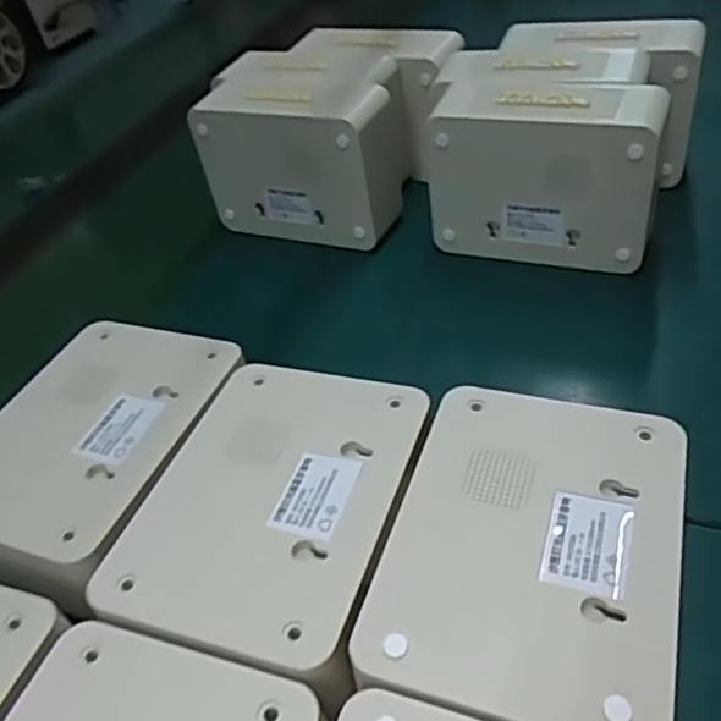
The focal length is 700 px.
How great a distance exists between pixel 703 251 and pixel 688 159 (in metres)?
0.096

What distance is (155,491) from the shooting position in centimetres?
30.2

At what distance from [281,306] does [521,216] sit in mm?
175

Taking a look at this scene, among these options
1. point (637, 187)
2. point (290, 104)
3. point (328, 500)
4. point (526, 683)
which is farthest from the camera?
point (290, 104)

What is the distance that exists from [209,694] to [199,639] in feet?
0.066

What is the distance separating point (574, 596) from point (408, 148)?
390 mm

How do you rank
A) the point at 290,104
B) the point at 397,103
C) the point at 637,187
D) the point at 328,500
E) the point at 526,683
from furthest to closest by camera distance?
the point at 397,103 > the point at 290,104 > the point at 637,187 > the point at 328,500 > the point at 526,683

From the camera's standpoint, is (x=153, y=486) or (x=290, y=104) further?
(x=290, y=104)

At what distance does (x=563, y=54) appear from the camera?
1.534ft

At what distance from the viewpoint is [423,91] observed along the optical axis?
522mm

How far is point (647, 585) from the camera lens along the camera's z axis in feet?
0.797

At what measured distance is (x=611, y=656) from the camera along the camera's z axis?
0.746 ft

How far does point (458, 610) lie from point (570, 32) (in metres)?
0.419

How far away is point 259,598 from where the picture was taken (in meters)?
0.259

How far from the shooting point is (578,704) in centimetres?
21.8

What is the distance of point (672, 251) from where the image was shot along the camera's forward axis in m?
0.477

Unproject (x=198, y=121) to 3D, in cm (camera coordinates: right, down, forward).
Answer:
(-11.5, -17.0, 50.1)

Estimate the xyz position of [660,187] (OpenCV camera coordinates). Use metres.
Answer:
(0.222, -0.128, 0.521)

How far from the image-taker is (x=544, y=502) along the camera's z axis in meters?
0.275

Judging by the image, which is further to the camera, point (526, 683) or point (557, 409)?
point (557, 409)

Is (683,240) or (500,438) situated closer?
(500,438)

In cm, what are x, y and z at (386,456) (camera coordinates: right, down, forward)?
(1.1, 4.1, 30.4)

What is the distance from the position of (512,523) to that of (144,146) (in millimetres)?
994
